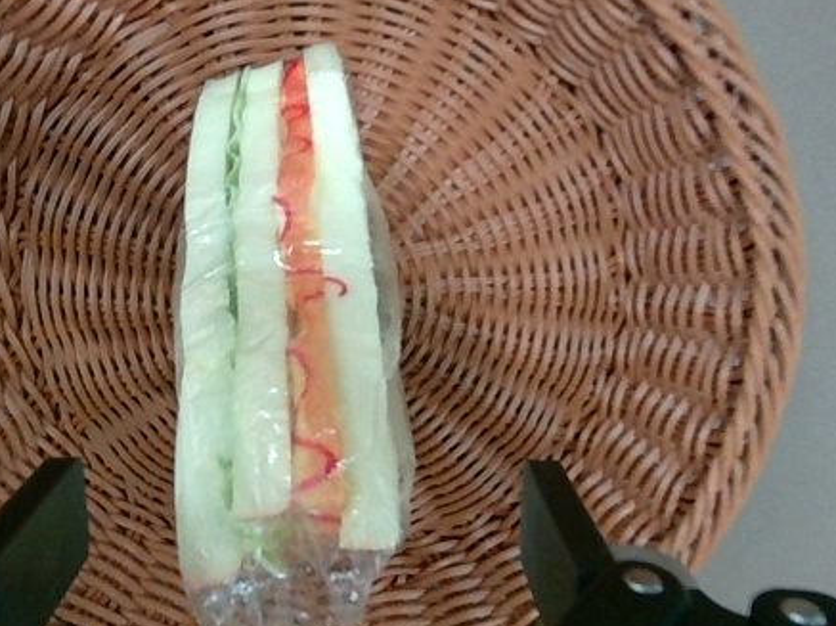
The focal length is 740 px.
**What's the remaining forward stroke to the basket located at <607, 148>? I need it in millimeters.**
101 millimeters

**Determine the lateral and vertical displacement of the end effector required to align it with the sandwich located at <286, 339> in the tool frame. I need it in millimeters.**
left: 6 millimeters, then up: 27 millimeters

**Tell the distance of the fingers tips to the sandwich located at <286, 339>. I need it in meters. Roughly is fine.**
0.03 meters

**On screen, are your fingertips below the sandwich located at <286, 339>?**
yes

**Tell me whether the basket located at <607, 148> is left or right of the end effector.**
right

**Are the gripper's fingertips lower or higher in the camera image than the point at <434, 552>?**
higher

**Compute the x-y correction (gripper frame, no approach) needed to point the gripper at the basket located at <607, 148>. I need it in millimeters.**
right: 95 millimeters, then up: 66 millimeters

